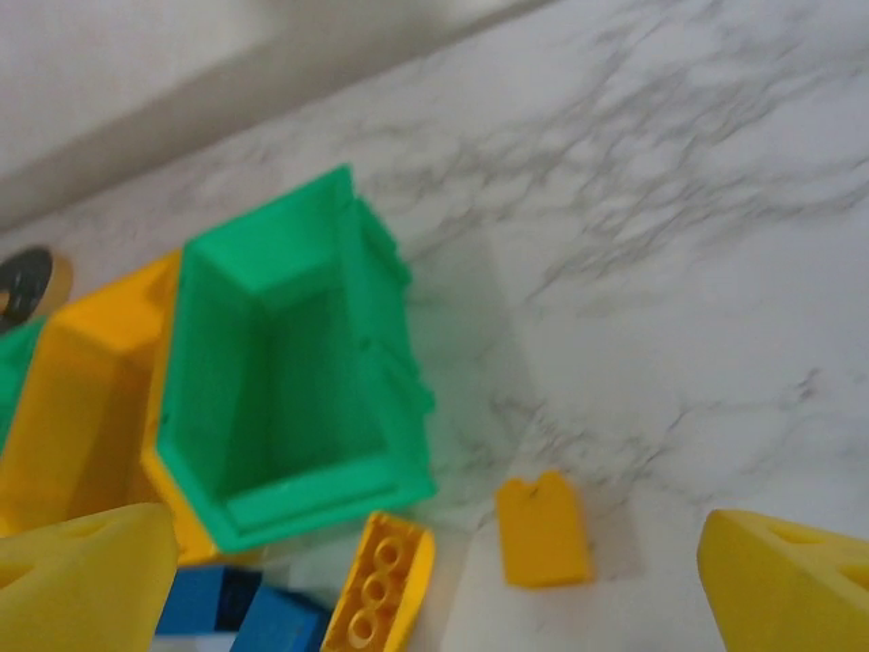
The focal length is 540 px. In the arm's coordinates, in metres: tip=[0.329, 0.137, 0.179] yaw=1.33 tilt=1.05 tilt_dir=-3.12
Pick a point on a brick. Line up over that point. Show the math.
Brick: pixel (383, 584)
Where the gripper would land: (602, 614)
Offset right in the picture: about -0.094 m
Offset up in the picture: about 0.013 m
Picture right, in the arm's axes = (cos(yaw), sin(yaw)) = (cos(1.33), sin(1.33)) = (0.238, 0.971)
Picture up, in the arm's axes = (-sin(yaw), cos(yaw)) = (-0.971, 0.238)
Move = offset right * picture right + offset up * picture up = -0.094 * (0.238, 0.971) + 0.013 * (-0.971, 0.238) = (-0.035, -0.088) m
Goal = tip + move = (0.329, 0.137) + (-0.035, -0.088) = (0.294, 0.049) m
Length of the move = sqrt((-0.035)^2 + (-0.088)^2) = 0.095 m
Lined up already (within 0.02 m)? 0.095 >= 0.02, so no
